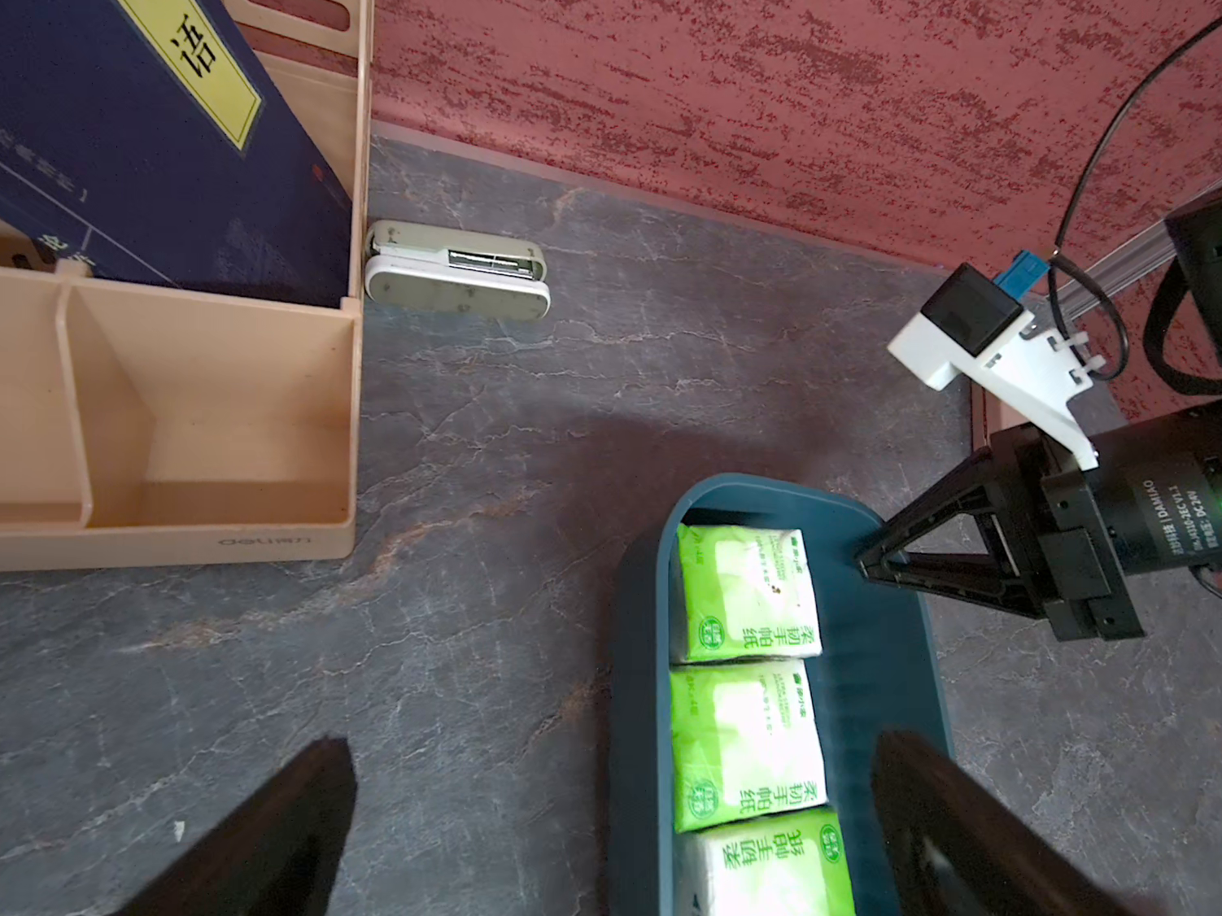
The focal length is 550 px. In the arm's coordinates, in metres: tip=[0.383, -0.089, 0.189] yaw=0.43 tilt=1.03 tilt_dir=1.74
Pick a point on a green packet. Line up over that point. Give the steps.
Green packet: at (743, 721)
Where the gripper would land: (454, 773)
Error right in the image ≈ 0.112 m
Error up in the image ≈ 0.018 m
Image right, in the arm's axes = (cos(yaw), sin(yaw)) = (cos(0.43), sin(0.43)) = (0.909, 0.417)
Image up, in the arm's axes = (-sin(yaw), cos(yaw)) = (-0.417, 0.909)
Move = error right · image right + error up · image up = 0.112 · (0.909, 0.417) + 0.018 · (-0.417, 0.909) = (0.094, 0.063) m
Goal = tip + move = (0.383, -0.089) + (0.094, 0.063) = (0.477, -0.026) m
Distance to move = √(0.094² + 0.063²) = 0.113 m
Lined up before moving (within 0.02 m)? 0.113 ≥ 0.02, so no
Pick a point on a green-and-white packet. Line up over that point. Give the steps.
Green-and-white packet: at (759, 873)
Where the gripper would land: (454, 773)
Error right in the image ≈ 0.113 m
Error up in the image ≈ -0.033 m
Image right, in the arm's axes = (cos(yaw), sin(yaw)) = (cos(0.43), sin(0.43)) = (0.909, 0.417)
Image up, in the arm's axes = (-sin(yaw), cos(yaw)) = (-0.417, 0.909)
Move = error right · image right + error up · image up = 0.113 · (0.909, 0.417) + (-0.033) · (-0.417, 0.909) = (0.116, 0.017) m
Goal = tip + move = (0.383, -0.089) + (0.116, 0.017) = (0.499, -0.072) m
Distance to move = √(0.116² + 0.017²) = 0.117 m
Lined up before moving (within 0.02 m)? 0.117 ≥ 0.02, so no
